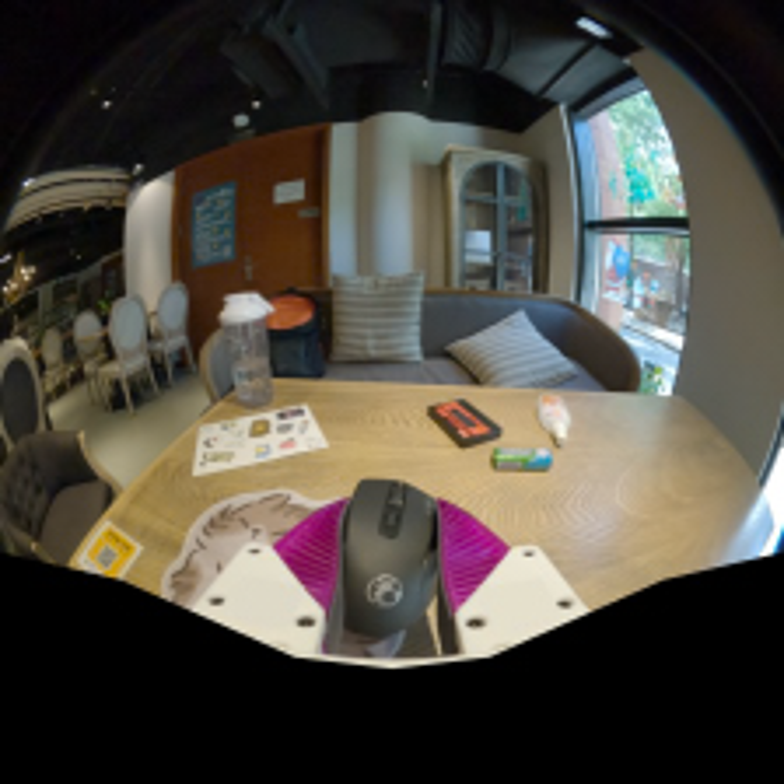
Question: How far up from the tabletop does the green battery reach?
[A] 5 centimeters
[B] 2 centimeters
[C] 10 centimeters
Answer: B

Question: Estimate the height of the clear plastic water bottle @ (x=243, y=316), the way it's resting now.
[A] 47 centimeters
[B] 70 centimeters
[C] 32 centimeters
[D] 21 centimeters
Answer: D

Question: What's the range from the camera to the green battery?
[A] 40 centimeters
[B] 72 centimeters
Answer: A

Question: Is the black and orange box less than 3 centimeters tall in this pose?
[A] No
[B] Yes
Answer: B

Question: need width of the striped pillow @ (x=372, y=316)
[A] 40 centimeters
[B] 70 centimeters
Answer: A

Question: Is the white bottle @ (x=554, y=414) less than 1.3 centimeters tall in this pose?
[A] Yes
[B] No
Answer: B

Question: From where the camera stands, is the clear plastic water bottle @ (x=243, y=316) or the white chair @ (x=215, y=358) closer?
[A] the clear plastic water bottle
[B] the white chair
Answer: A

